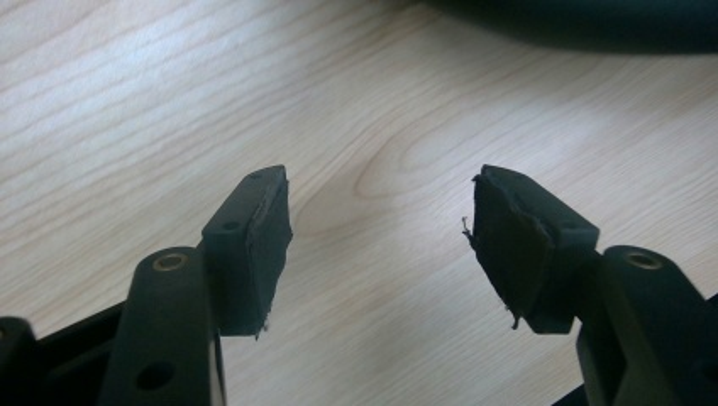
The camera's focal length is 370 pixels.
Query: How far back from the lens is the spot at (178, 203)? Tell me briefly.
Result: About 15 centimetres from the camera.
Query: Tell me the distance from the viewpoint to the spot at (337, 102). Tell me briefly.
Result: About 15 centimetres.
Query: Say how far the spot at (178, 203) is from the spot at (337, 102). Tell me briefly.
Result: Around 8 centimetres.
